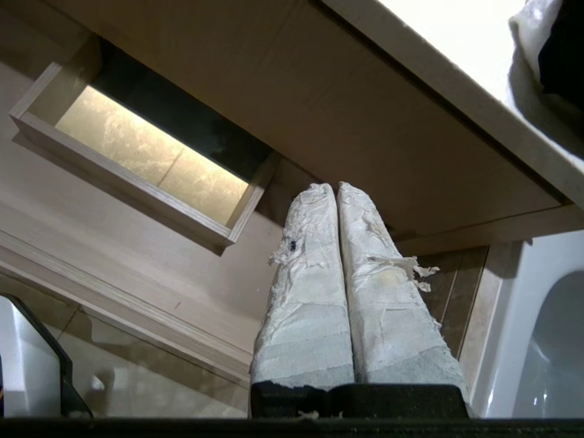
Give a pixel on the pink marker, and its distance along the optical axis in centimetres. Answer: I don't see any pink marker in this image.
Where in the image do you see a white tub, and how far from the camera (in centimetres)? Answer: (580, 329), 98.2 cm
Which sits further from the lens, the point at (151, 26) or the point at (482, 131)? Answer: The point at (151, 26) is farther.
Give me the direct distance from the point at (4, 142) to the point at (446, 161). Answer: They're about 70.3 cm apart.
